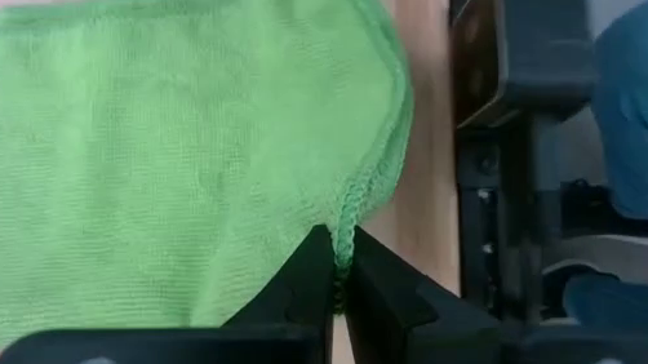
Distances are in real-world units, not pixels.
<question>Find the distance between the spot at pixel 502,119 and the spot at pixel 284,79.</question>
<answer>About 83 millimeters.</answer>
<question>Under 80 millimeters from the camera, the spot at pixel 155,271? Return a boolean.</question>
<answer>False</answer>
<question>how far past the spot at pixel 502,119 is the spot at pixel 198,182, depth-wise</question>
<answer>About 29 millimeters.</answer>
